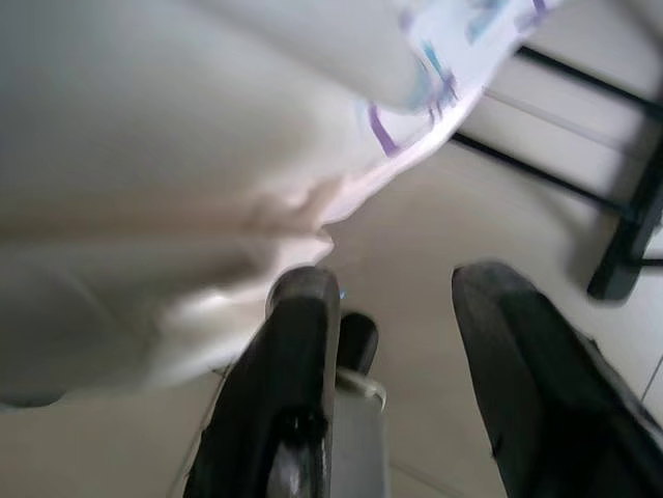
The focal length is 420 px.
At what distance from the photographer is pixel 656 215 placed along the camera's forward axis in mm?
581

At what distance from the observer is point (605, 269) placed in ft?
1.976

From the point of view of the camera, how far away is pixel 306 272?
86 millimetres

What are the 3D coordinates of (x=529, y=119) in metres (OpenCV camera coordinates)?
(0.288, -0.181, 0.607)

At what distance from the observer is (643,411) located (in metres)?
0.065

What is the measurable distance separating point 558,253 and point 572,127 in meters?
0.184

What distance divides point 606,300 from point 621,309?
2.5 cm

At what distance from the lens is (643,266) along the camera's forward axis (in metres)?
0.586

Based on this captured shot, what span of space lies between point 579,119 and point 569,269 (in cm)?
21.6

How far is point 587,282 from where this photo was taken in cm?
60.9

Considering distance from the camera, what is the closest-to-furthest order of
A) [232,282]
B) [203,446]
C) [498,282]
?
[203,446]
[498,282]
[232,282]

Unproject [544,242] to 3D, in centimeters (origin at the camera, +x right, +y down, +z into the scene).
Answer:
(31.2, -0.3, 61.4)

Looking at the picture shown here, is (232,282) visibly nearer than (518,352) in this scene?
No

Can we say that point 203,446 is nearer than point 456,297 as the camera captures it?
Yes

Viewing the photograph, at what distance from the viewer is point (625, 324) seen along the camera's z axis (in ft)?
1.987

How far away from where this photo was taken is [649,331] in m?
0.603

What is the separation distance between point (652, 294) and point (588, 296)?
0.085 meters
